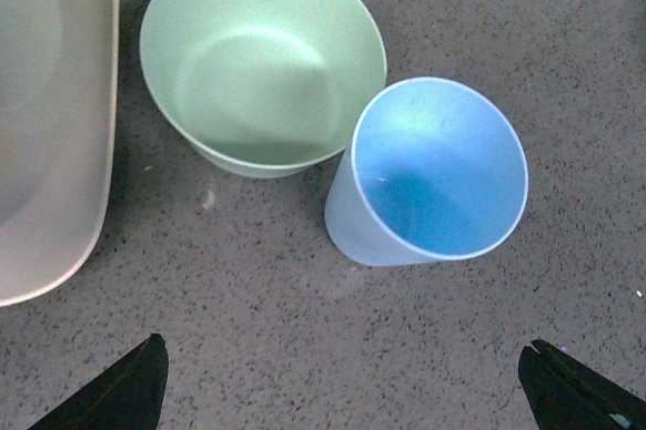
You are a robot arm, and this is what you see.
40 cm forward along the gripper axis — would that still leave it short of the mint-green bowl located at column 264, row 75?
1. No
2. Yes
1
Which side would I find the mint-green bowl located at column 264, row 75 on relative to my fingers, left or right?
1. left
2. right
1
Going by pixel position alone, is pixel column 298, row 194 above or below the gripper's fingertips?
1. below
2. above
2
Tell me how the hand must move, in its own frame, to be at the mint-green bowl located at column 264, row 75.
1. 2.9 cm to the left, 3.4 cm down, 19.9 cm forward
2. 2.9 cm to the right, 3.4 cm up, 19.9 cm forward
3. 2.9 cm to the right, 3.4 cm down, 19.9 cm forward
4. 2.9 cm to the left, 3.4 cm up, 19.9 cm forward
4
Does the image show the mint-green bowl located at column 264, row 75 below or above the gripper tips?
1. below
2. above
2
